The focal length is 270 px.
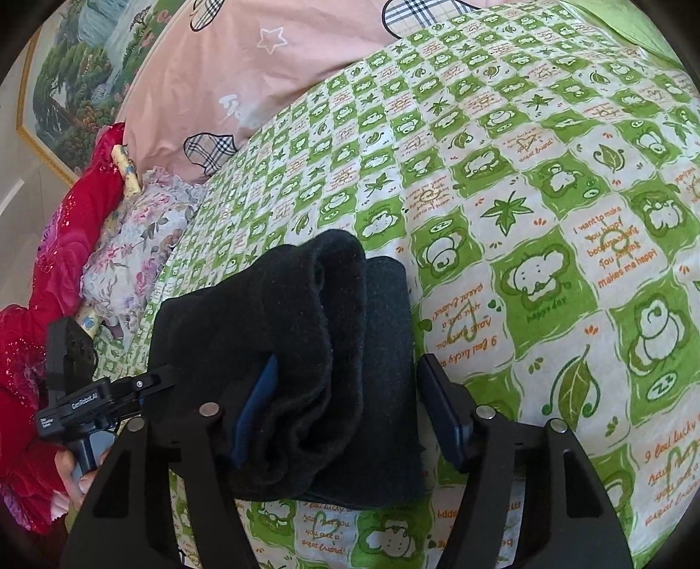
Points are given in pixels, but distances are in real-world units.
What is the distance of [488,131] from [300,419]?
0.22 metres

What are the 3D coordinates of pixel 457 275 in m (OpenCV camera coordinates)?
(0.053, -0.006, 0.123)

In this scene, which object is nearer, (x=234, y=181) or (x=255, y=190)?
(x=255, y=190)

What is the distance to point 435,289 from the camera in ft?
0.43

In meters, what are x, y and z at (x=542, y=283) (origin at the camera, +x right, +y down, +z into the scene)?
(0.079, -0.002, 0.088)

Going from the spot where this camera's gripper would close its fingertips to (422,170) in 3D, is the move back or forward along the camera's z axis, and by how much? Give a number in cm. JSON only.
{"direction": "forward", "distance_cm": 6.1}

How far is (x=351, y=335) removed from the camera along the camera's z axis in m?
0.11

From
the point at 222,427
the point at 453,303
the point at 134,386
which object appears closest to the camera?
the point at 222,427

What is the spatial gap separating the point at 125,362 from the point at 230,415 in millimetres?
601

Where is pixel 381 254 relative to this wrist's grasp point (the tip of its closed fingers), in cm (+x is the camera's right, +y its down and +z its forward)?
(2.1, -5.8, 3.8)

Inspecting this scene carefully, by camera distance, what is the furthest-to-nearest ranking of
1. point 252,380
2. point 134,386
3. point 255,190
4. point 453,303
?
point 255,190, point 134,386, point 453,303, point 252,380

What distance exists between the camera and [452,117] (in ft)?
0.66

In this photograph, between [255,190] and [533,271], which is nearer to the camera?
[533,271]

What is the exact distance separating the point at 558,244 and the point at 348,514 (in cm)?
15.6

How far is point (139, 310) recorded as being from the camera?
49.1 cm

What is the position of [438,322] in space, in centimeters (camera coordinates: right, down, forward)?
(4.3, 1.6, 12.1)

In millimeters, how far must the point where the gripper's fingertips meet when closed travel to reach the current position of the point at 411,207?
111

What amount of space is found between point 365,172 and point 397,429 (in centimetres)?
22.0

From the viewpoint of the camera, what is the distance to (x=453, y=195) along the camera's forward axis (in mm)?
152

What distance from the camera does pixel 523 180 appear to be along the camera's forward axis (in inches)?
4.64

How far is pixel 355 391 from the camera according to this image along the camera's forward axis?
10.1cm

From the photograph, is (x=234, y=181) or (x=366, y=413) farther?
(x=234, y=181)

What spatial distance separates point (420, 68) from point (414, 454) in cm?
40.9

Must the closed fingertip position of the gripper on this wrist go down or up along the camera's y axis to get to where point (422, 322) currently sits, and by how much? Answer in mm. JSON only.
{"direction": "up", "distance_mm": 20}

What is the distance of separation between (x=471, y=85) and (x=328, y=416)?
0.32 m

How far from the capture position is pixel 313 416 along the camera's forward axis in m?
0.10

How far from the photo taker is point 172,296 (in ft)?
1.39
